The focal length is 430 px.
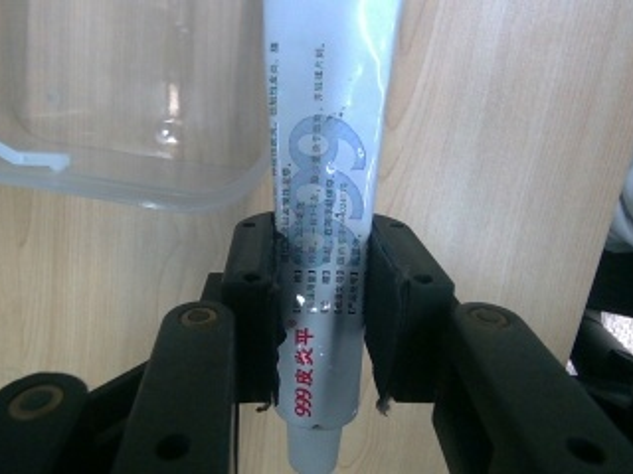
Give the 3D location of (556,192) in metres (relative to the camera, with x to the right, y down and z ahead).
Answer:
(0.131, -0.024, 0.246)

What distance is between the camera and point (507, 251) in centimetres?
25.6

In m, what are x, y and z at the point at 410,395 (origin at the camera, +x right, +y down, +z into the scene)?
(0.018, 0.031, 0.085)

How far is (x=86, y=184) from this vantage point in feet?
0.85

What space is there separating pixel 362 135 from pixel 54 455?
0.236 ft

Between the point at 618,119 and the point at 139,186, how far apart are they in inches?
10.56

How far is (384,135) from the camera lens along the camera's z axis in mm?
243

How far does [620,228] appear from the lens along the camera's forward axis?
0.31 meters

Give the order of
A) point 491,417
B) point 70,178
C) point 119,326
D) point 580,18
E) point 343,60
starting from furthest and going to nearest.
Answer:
1. point 119,326
2. point 70,178
3. point 580,18
4. point 343,60
5. point 491,417

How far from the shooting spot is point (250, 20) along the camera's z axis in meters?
0.23

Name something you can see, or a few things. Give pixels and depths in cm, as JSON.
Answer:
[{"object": "tube", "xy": [325, 149], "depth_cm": 8.7}, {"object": "box", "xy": [105, 119], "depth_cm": 24.8}]

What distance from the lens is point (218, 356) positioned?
0.208ft

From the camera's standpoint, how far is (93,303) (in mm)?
278

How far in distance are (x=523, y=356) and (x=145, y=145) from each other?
0.24 metres

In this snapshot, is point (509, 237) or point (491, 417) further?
point (509, 237)

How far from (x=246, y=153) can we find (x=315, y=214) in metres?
0.17

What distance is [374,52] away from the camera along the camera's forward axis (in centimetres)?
8.0

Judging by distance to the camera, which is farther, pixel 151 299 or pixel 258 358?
pixel 151 299
